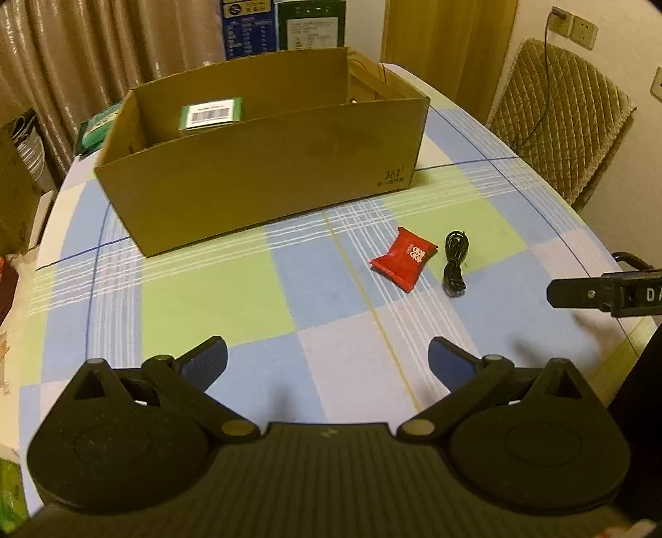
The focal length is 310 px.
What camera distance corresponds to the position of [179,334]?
251 millimetres

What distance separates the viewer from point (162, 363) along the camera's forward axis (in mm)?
87

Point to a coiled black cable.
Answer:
(455, 263)

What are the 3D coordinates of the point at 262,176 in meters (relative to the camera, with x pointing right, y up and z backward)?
(-0.063, 0.084, -0.281)

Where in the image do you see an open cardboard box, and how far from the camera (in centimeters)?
(265, 178), 28.3 centimeters

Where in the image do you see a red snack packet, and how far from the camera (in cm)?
[404, 258], 28.7 cm

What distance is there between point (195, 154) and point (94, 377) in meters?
0.21

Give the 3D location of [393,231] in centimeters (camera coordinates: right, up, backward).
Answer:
(7.1, 3.7, -33.3)

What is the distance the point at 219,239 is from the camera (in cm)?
32.1

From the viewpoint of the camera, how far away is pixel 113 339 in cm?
24.1

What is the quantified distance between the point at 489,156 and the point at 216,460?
0.53 meters

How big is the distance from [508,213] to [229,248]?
13.76 inches

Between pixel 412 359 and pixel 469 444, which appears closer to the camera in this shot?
pixel 469 444

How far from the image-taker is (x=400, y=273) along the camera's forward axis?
285 millimetres

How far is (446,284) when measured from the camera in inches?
11.12

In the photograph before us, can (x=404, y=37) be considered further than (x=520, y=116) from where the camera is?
No

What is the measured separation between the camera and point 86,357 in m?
0.23

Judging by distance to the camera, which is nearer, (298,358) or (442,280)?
(298,358)

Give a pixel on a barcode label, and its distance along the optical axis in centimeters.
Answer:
(211, 113), 22.7 centimeters

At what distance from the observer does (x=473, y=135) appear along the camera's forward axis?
47.6 cm

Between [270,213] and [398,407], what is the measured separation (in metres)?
0.23

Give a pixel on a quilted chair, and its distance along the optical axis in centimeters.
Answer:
(563, 112), 60.0 centimeters
